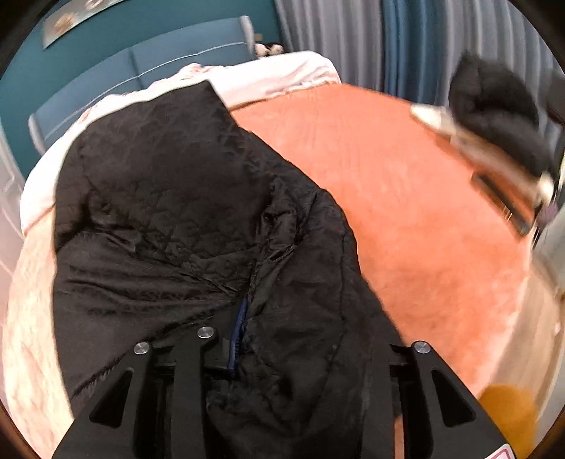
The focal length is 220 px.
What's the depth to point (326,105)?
Maybe 648mm.
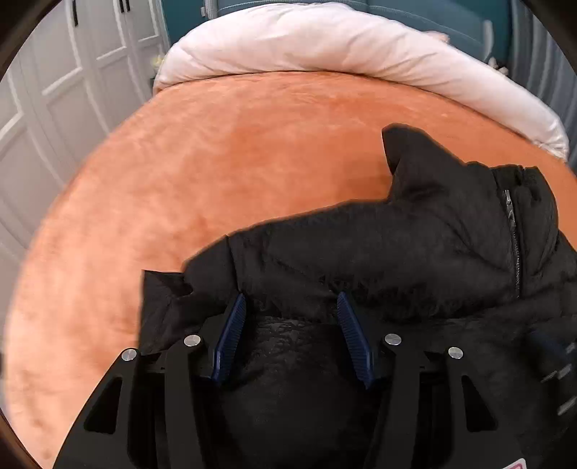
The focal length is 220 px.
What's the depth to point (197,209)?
Maybe 190mm.
